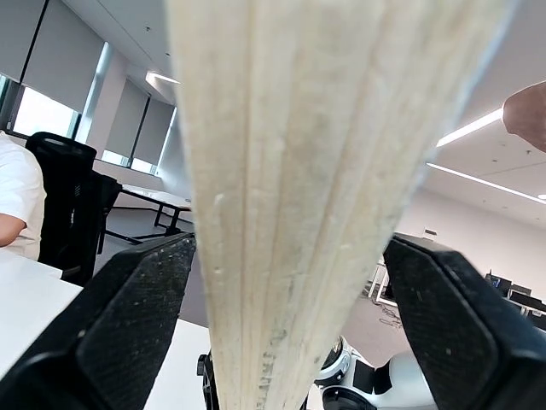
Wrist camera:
> quick check: the spot at (x=167, y=250) or the spot at (x=27, y=278) closer to cam?
spot at (x=167, y=250)
> Which one is less deep in the scene, the spot at (x=321, y=354) or the spot at (x=471, y=304)?
spot at (x=471, y=304)
> Not the pixel distance, the real one: how far is the spot at (x=321, y=354) from the spot at (x=427, y=257) in inches?
1.7
> How far does the spot at (x=427, y=257) lie from the point of view of this shot in inches?
2.7
